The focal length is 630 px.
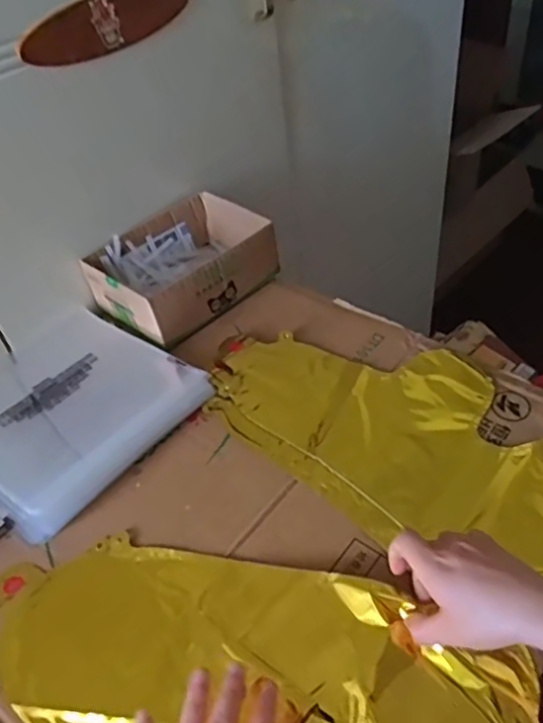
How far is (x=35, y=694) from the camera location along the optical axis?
0.451 metres

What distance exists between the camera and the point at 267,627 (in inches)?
17.99

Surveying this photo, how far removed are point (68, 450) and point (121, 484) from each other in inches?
2.36

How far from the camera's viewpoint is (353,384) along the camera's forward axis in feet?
2.042

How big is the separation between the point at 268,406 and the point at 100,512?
0.598ft

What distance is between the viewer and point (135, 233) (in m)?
0.764

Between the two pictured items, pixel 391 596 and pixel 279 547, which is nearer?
pixel 391 596

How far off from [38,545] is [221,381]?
0.228m

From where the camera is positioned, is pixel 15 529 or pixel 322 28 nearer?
pixel 15 529

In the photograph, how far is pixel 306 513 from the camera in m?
0.534

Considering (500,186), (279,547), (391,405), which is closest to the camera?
(279,547)

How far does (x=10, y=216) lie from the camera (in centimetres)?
72.0

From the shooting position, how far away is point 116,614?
0.489 metres

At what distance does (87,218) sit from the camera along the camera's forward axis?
0.780m

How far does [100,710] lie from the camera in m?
0.436

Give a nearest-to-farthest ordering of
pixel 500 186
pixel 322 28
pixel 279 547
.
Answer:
1. pixel 279 547
2. pixel 322 28
3. pixel 500 186

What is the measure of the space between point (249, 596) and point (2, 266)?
465 millimetres

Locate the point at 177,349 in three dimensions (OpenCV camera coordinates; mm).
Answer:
(-100, -11, 695)

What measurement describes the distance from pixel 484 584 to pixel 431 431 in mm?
200

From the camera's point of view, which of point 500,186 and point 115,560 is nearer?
point 115,560

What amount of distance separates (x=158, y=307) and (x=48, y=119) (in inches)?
9.69

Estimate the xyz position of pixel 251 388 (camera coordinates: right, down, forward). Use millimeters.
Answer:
(-19, 29, 644)

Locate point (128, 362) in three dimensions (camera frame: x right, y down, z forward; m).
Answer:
(-0.148, 0.003, 0.673)
